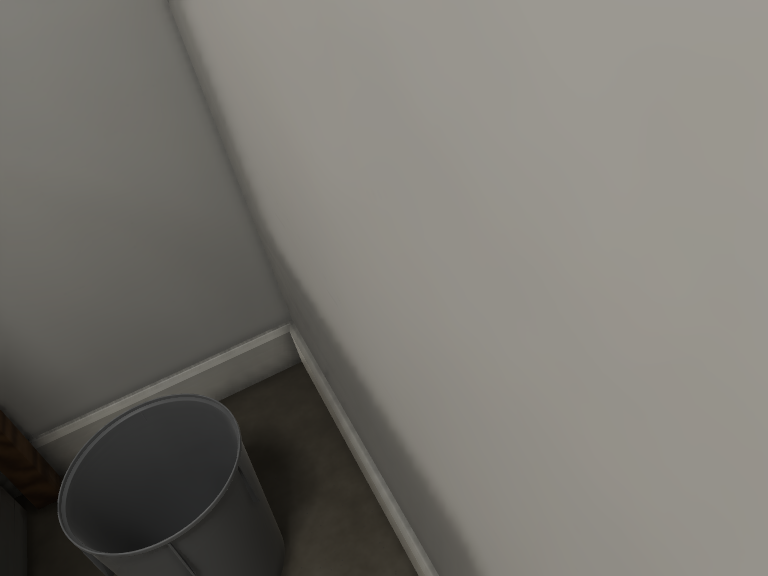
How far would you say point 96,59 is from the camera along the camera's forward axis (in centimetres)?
88.6

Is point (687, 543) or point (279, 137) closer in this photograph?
point (687, 543)

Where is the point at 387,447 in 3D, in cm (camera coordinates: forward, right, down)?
(74.9, 0.4, 18.5)

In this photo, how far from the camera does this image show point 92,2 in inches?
33.44

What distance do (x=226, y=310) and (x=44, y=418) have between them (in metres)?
0.37

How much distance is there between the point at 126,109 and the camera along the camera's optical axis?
3.069 feet

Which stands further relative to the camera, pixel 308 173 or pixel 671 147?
pixel 308 173

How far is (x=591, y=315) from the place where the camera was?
0.19 meters

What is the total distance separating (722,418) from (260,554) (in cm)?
85.5

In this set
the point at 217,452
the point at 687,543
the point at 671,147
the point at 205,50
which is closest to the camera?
the point at 671,147

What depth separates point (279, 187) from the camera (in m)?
0.66

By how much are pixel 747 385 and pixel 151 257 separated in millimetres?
1043

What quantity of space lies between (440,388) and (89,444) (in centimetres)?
67.5

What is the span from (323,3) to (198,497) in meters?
0.92

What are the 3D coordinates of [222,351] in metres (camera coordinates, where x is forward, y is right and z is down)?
(1.231, -0.308, 0.121)

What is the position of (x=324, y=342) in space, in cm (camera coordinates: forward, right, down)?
(89.5, -8.3, 7.6)

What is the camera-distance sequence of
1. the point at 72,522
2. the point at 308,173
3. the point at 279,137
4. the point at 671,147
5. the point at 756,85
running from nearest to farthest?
the point at 756,85 < the point at 671,147 < the point at 308,173 < the point at 279,137 < the point at 72,522

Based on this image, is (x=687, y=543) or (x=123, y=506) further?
(x=123, y=506)

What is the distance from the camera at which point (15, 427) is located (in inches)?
43.28

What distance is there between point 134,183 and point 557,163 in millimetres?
939

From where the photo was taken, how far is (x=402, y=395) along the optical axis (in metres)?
0.52

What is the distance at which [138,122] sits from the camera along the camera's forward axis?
0.95m

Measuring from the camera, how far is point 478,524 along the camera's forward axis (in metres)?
0.46
